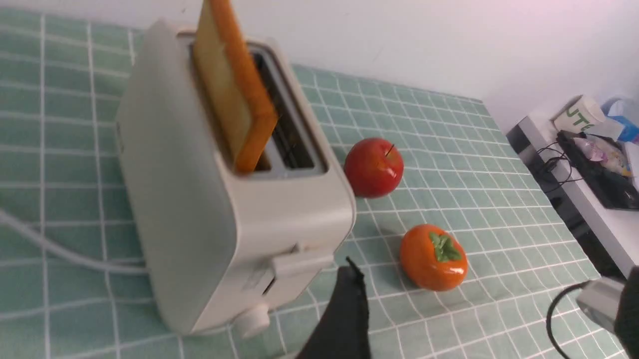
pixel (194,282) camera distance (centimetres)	33.0
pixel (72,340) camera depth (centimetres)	34.9
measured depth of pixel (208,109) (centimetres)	33.9
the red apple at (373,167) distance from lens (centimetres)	58.0
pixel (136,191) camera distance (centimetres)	41.5
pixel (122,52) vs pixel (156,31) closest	pixel (156,31)
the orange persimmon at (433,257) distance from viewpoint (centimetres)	54.5
